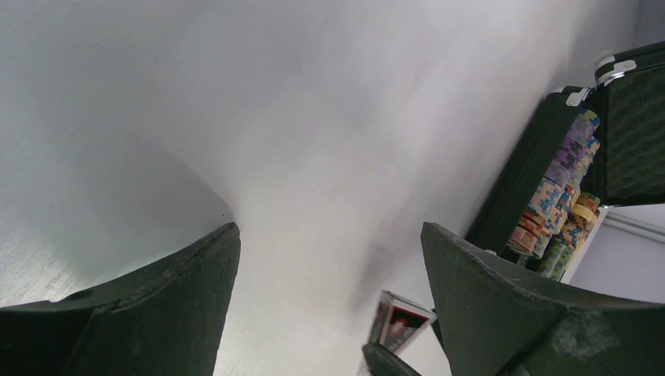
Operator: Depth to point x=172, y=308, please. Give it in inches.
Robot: I'd say 3.4 inches.
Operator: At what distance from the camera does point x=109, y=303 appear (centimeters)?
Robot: Close to 6.4 centimeters.
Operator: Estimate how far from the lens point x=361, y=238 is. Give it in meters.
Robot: Point x=361, y=238 sits about 0.215 meters away.
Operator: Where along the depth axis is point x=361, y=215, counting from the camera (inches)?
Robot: Estimated at 8.2 inches.
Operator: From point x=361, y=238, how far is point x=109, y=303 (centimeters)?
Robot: Best guess: 16.2 centimeters.
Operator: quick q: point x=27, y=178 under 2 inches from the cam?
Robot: no
